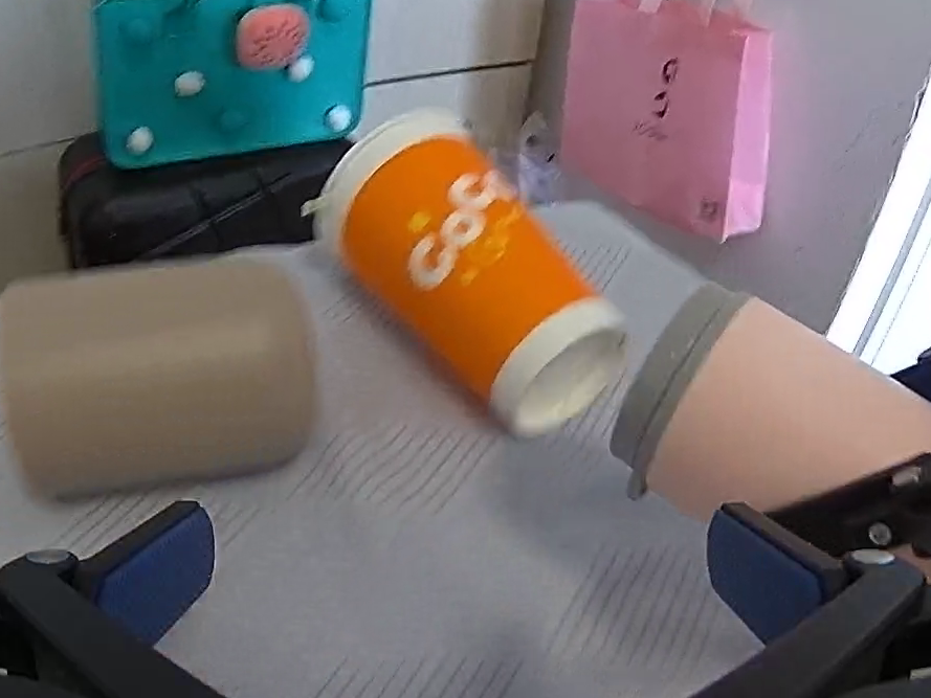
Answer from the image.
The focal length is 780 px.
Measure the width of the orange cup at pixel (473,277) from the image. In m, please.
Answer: ~0.07 metres.
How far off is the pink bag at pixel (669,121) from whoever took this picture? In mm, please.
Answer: ~920 millimetres.
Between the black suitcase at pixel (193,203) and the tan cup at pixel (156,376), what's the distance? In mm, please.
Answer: ~596 millimetres.
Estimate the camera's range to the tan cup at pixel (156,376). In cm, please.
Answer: ~23 centimetres.
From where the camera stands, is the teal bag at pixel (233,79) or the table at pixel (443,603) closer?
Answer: The table.
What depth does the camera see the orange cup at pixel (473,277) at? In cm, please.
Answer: ~30 centimetres.
